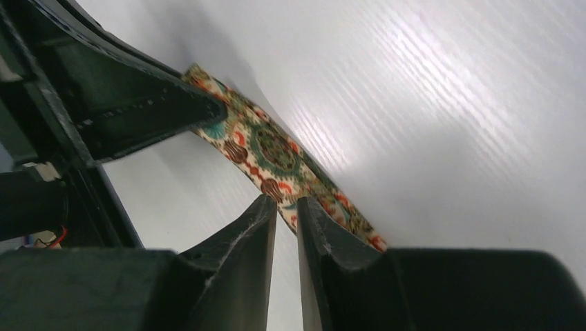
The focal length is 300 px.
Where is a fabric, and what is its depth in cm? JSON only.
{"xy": [249, 138], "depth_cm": 19.4}
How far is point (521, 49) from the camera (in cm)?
14.1
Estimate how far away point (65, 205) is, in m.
0.29
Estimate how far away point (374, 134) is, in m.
0.17
